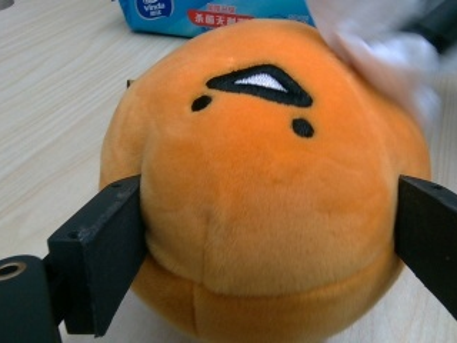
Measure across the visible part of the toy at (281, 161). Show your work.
Physical size ~ 8.8 cm
Endpoints: (151, 306), (359, 76)
Apparent size = sqrt((359 - 151)**2 + (306 - 76)**2) = 310 px
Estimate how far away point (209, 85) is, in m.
0.087
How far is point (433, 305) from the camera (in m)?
0.142
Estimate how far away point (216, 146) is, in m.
0.075
